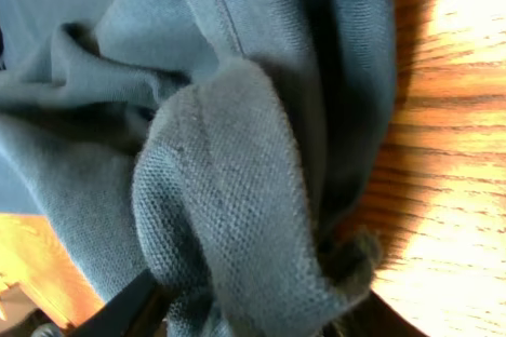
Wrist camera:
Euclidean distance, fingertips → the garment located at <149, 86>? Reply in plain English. The straight-line distance between the gripper tips and the garment located at <149, 86> is 10.3 cm.
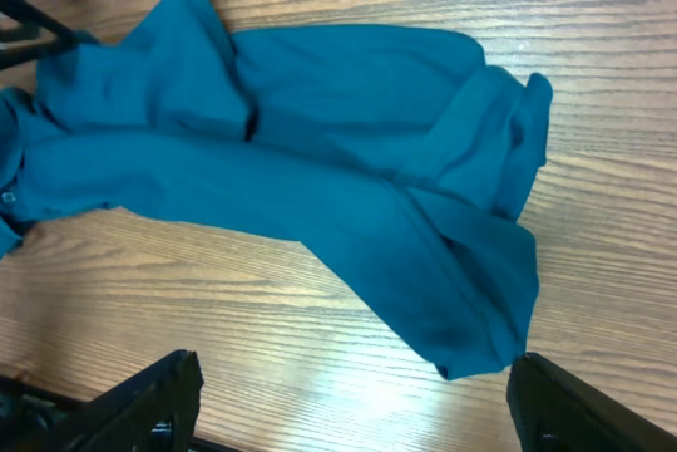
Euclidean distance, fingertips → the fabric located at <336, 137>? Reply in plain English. The straight-line distance between the gripper tips and the fabric located at <336, 137> is 29.4 cm.
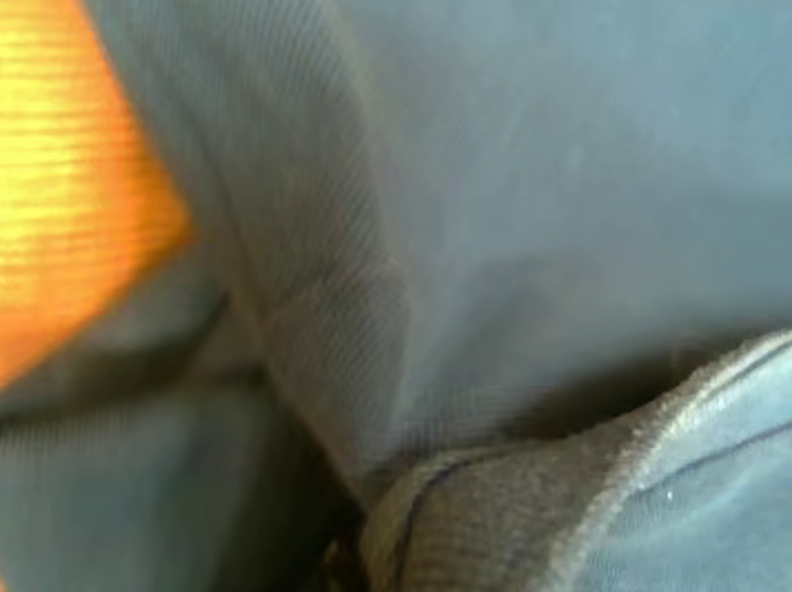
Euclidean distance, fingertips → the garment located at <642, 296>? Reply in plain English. The straight-line distance between the gripper tips and the garment located at <642, 296> is 12.8 cm.
